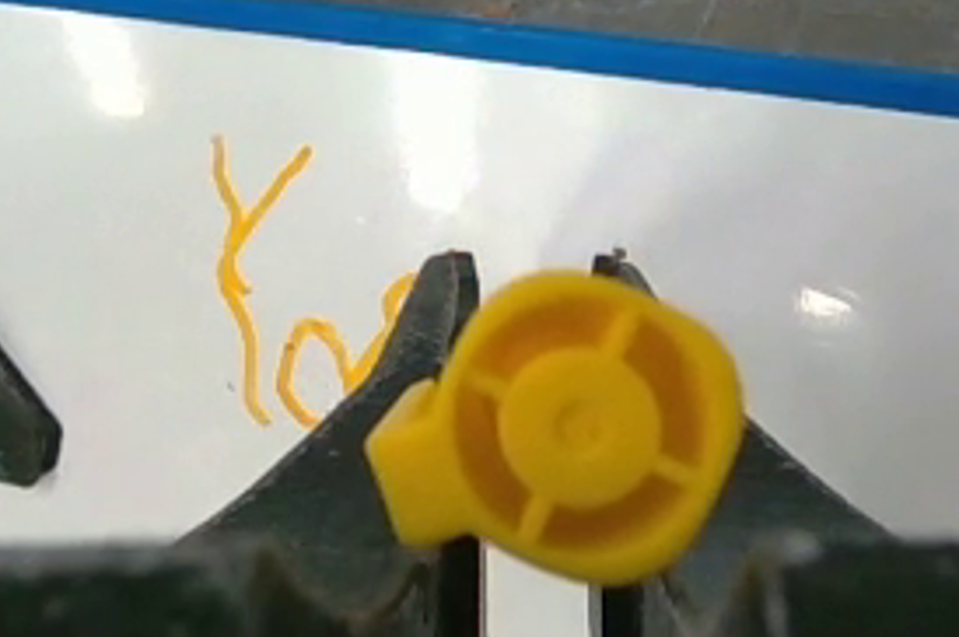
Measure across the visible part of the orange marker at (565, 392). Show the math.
Physical size: about 1.7 cm
Edge pixels: (532, 565), (588, 273)
Size in pixels = sqrt((588 - 532)^2 + (565 - 273)^2) = 297 px
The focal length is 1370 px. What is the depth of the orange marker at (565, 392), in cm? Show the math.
Distance from the camera = focal length * physical size / size in pixels = 1370 * 1.7 / 297 = 7.8 cm
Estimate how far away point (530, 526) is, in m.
0.08
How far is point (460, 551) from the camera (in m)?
0.08
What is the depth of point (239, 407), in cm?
24.5
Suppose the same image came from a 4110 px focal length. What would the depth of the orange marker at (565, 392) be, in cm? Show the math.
Distance from the camera = focal length * physical size / size in pixels = 4110 * 1.7 / 297 = 23.5 cm
